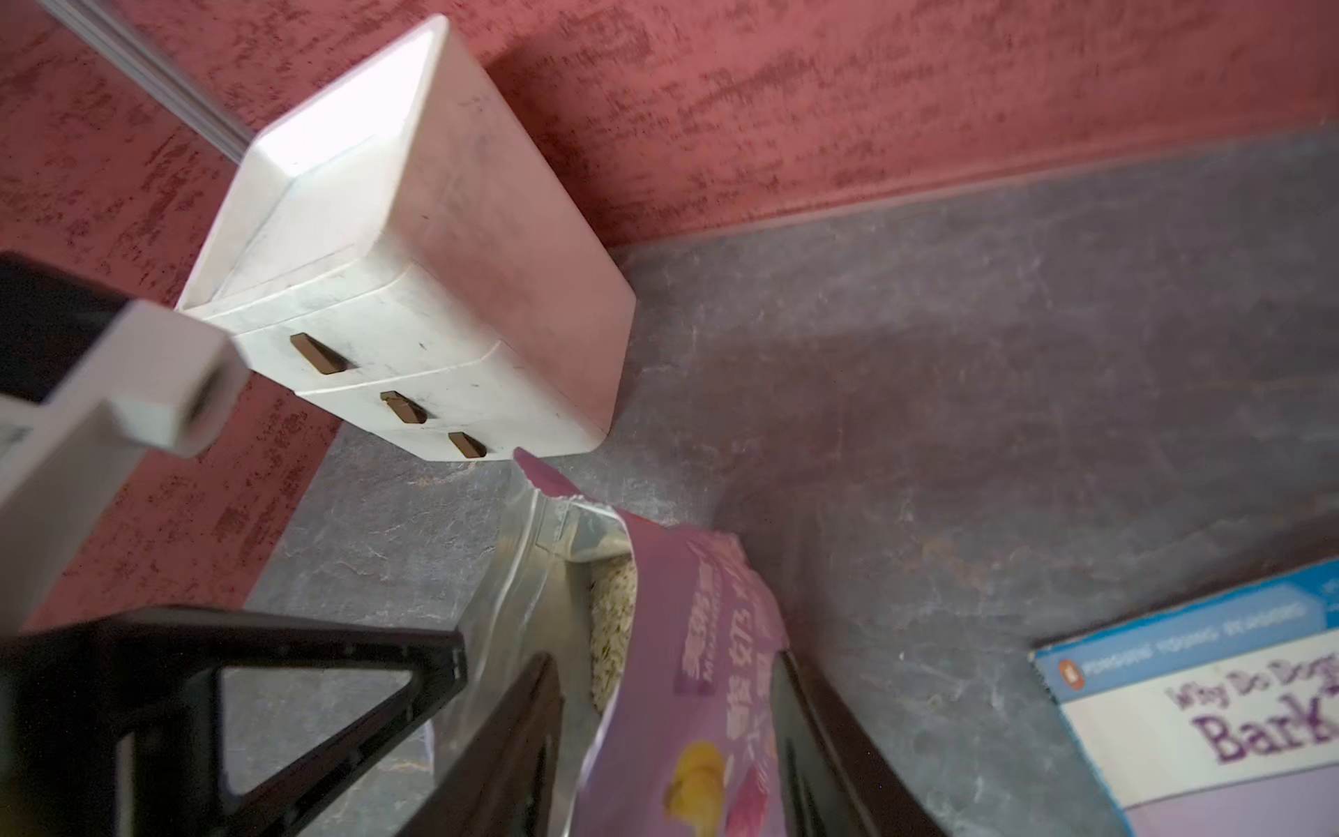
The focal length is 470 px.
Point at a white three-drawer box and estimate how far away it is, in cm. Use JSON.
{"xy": [436, 289], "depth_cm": 29.8}
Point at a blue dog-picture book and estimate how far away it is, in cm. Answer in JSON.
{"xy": [1196, 709], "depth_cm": 21.8}
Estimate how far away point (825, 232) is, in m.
0.46
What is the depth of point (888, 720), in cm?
27.1
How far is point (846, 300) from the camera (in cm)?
41.2
